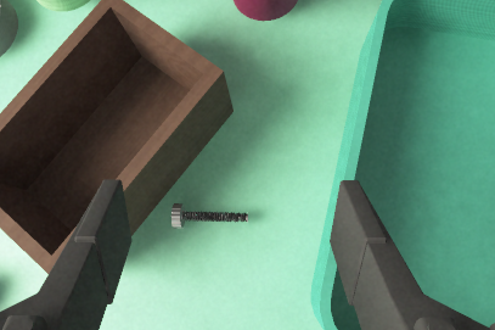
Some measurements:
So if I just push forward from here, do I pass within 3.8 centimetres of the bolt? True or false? False
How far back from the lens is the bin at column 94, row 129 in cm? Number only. 25.2
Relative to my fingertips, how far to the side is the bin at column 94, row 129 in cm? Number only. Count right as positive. -8.7
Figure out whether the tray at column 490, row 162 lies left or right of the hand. right
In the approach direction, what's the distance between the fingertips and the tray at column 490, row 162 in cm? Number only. 9.8
